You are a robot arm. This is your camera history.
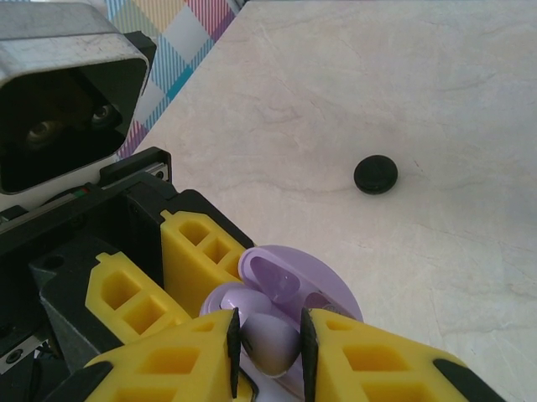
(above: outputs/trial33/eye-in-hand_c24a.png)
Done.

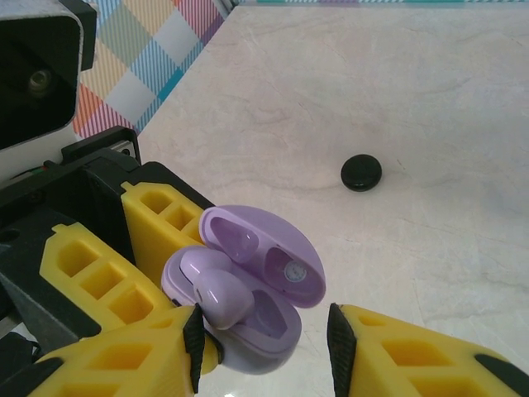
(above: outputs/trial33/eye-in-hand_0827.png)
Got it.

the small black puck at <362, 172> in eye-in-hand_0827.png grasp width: 4.9 cm
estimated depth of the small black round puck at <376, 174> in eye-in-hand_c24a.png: 37.7 cm
